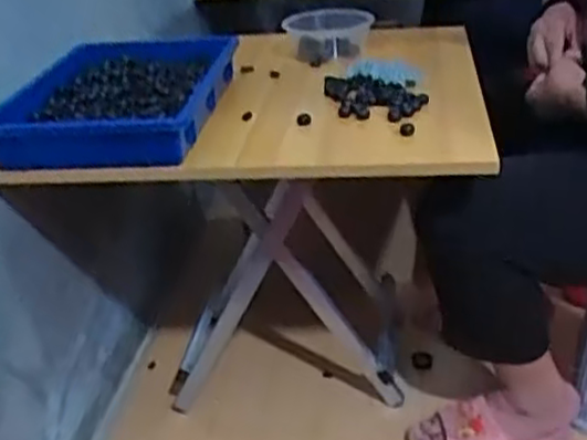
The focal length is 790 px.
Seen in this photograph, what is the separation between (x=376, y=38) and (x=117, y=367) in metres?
0.699

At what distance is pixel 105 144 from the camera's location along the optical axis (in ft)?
2.986

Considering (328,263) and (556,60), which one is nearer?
(556,60)

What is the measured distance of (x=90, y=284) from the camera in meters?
1.226

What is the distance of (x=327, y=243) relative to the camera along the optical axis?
1.390 meters

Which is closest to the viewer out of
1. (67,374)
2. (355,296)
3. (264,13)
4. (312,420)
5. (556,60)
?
(556,60)

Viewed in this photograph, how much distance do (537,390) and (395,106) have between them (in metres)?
0.500

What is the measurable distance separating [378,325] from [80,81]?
68.9cm

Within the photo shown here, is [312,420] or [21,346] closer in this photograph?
[21,346]

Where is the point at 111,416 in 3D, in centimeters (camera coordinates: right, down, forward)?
(-30.4, 32.7, 133.1)

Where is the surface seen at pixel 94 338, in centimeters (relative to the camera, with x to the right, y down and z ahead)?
(-31.7, 18.9, 127.4)

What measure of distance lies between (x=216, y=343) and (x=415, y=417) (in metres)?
0.350

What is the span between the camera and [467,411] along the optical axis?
117.9cm

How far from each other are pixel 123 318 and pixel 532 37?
0.800m

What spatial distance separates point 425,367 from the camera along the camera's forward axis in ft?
4.471

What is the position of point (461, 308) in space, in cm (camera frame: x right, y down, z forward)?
(22.2, 11.8, 104.1)

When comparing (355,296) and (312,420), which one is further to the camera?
(355,296)

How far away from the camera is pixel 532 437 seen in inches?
45.12

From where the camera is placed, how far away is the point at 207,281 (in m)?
1.970

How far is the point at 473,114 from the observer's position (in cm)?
102.5

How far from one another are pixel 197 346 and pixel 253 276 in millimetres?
273

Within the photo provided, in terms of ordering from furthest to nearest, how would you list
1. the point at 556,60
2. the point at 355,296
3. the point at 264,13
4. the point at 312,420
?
the point at 264,13
the point at 355,296
the point at 312,420
the point at 556,60

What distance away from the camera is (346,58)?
4.122 feet
